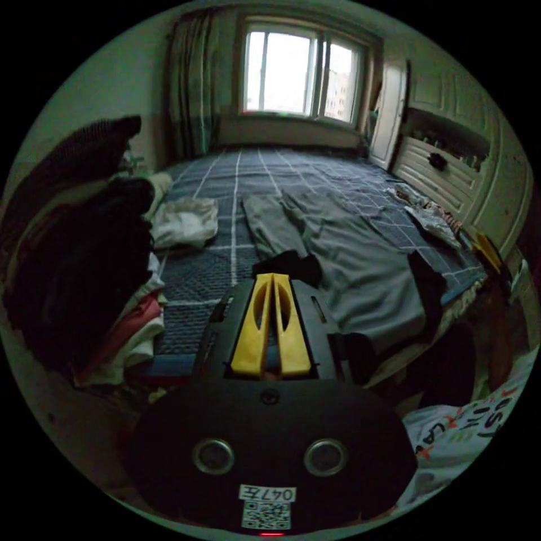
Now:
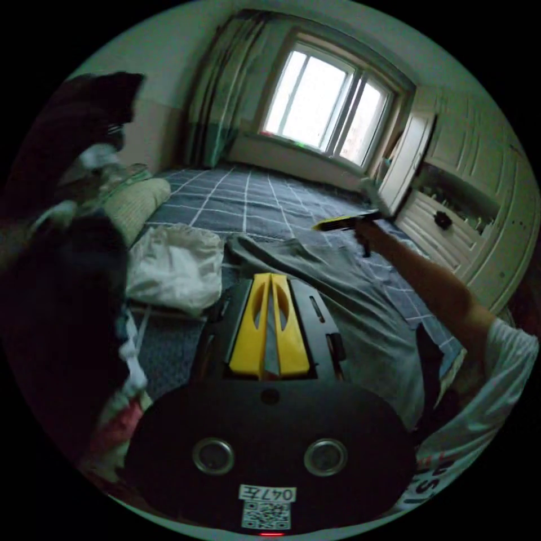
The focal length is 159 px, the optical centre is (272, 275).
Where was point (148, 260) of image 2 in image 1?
[164, 224]
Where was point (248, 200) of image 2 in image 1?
[239, 172]
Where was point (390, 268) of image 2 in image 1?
[381, 207]
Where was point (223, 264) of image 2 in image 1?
[218, 216]
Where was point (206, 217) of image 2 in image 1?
[204, 191]
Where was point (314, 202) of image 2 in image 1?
[303, 163]
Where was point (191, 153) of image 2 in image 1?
[182, 147]
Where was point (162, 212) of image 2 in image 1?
[169, 196]
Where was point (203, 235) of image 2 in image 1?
[202, 201]
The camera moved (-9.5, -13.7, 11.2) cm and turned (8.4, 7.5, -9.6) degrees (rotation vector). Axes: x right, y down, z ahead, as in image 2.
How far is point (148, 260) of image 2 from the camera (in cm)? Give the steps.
In image 1: (164, 224)
Lens distortion: too large to triangulate
Depth ≈ 31.1 cm
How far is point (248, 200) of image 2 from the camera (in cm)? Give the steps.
In image 1: (239, 172)
Lens distortion: too large to triangulate
Depth ≈ 83.2 cm
